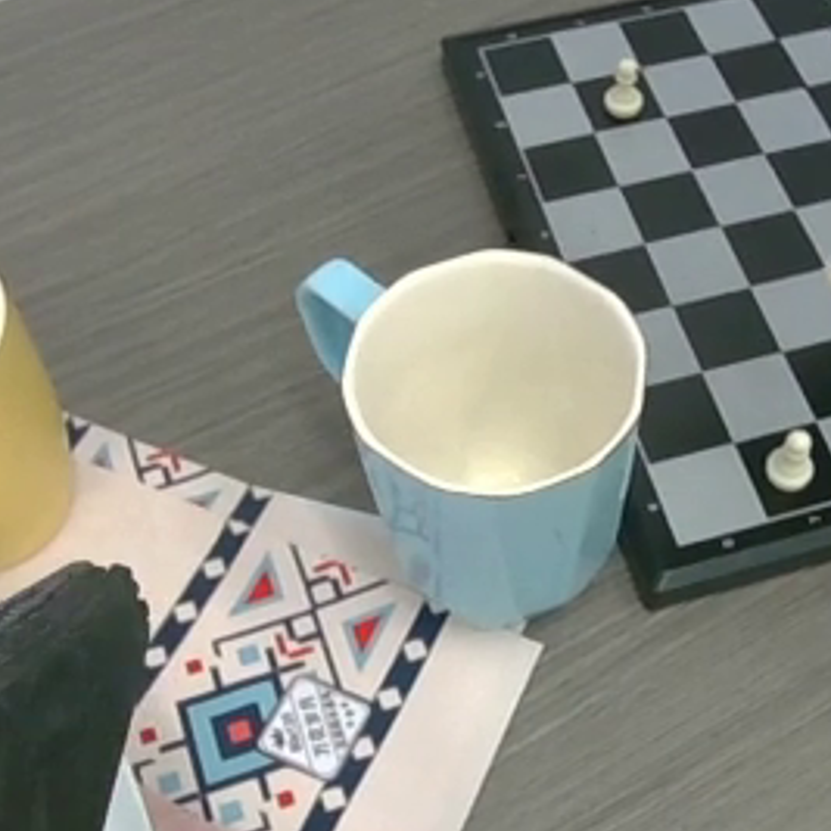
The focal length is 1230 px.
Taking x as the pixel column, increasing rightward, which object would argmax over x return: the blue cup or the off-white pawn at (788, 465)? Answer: the off-white pawn
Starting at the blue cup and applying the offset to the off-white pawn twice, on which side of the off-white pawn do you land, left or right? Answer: right
